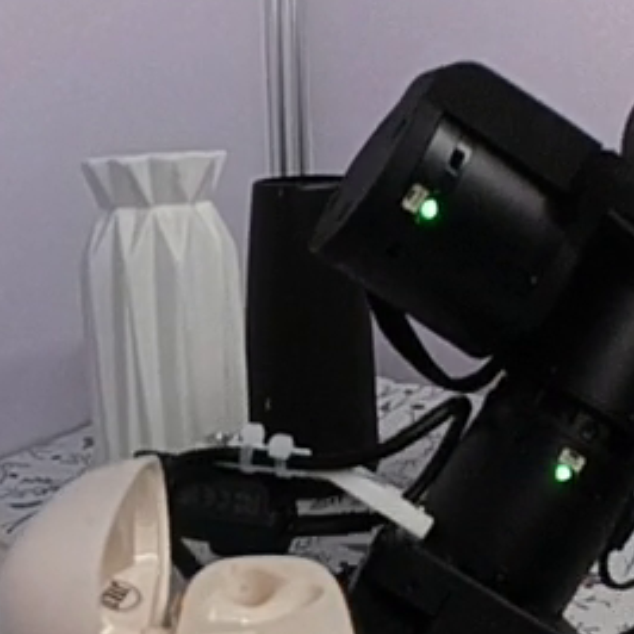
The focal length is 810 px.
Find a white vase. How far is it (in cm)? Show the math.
Pixel: (163, 299)
Opposite edges: (84, 311), (241, 299)
Apparent size = √((241 - 84)² + (311 - 299)²) = 157 px
Physical size ≈ 7.6 cm
Distance from the camera = focal length · physical size / apparent size = 810 · 7.6 / 157 = 39.2 cm
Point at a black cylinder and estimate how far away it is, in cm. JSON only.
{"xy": [311, 370], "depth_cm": 53.6}
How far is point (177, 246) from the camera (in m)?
0.366
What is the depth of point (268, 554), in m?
0.240
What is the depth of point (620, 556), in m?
0.456
